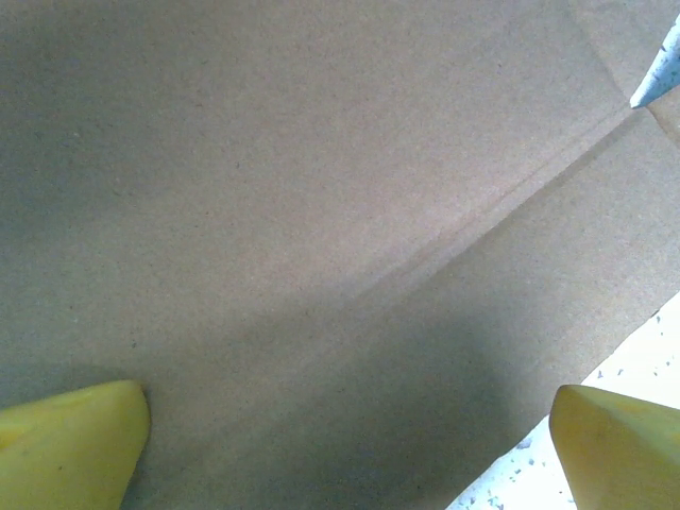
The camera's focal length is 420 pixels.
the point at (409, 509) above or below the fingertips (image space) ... below
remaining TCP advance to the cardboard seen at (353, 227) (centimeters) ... 3.3
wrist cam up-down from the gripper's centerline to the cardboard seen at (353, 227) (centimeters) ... 3.0 up
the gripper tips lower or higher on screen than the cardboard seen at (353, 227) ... lower
